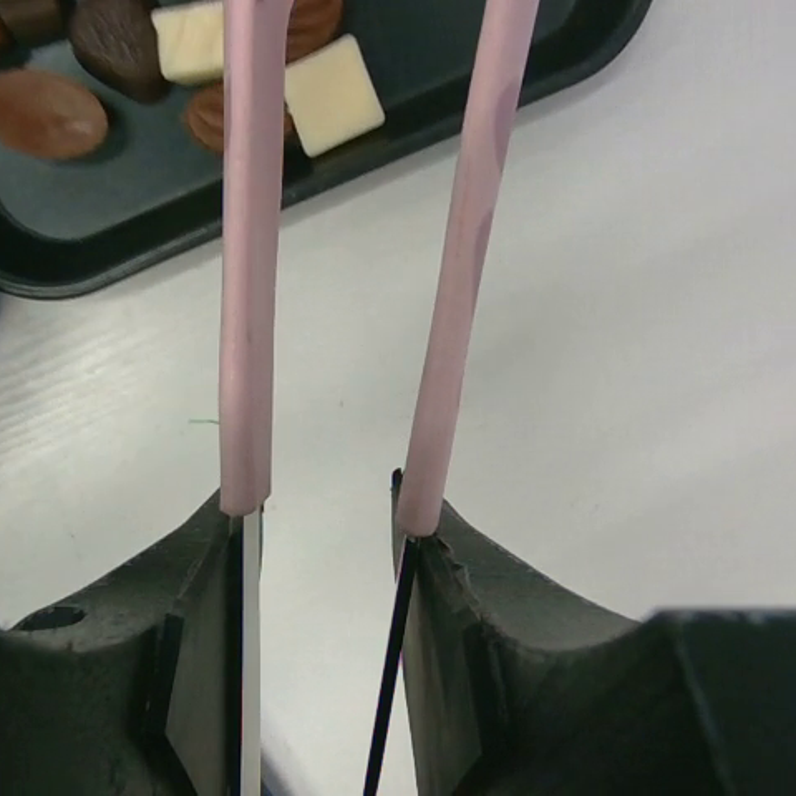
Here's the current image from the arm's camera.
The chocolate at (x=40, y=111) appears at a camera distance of 21.4 cm.
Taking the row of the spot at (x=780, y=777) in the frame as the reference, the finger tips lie above it.
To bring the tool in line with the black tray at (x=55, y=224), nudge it left.
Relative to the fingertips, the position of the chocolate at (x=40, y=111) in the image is higher.
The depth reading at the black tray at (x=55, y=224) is 24.0 cm.
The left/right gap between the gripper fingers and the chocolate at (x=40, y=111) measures 8.6 cm left.
